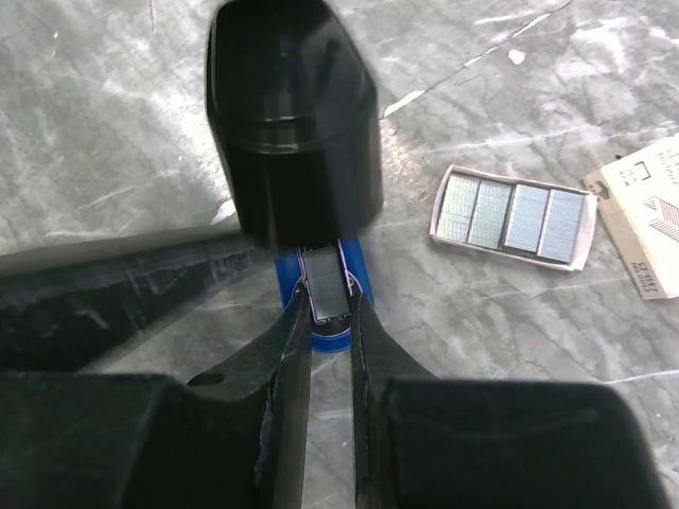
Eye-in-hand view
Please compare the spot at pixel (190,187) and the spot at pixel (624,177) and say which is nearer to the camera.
The spot at pixel (624,177)
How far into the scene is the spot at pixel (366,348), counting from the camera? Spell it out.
Nine centimetres
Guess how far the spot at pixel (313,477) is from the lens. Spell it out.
Eighteen centimetres
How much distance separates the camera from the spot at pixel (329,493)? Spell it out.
Eighteen centimetres
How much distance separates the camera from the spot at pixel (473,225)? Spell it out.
Seventeen centimetres
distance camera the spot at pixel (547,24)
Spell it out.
Eighteen centimetres
